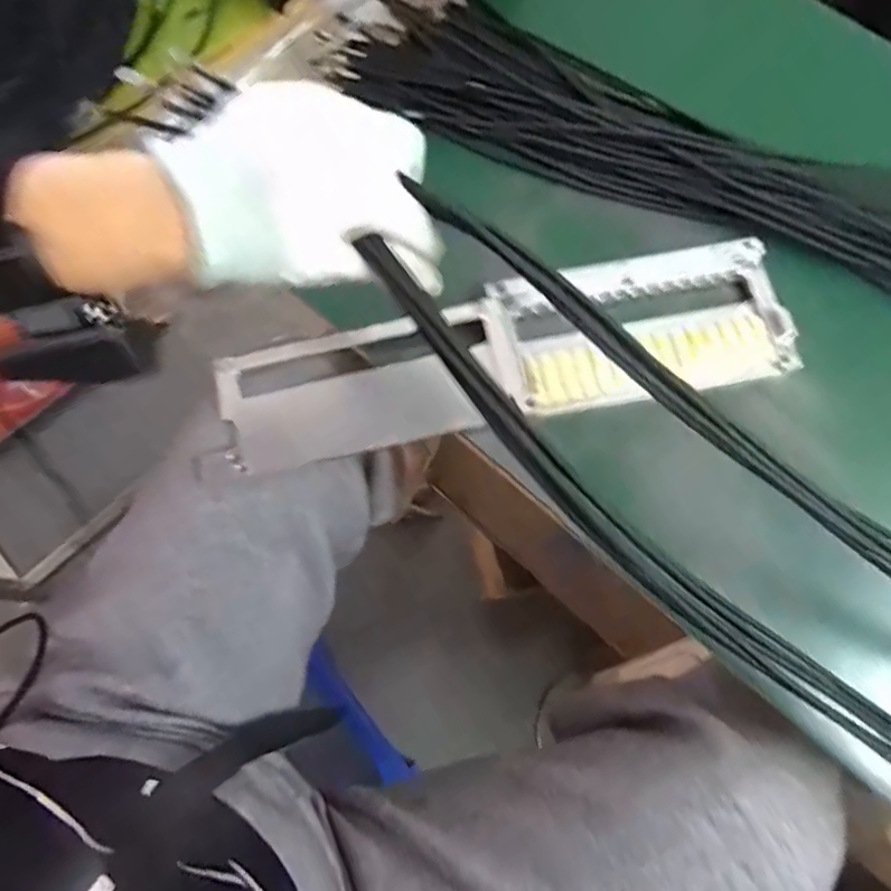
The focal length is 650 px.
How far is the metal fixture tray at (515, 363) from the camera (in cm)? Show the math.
Opposite edges: (218, 405), (779, 298)
True size ≈ 39.6 cm
Size in pixels = √((779 - 218)² + (405 - 298)²) = 571 px
Distance = focal length · true size / size in pixels = 650 · 39.6 / 571 = 45.1 cm
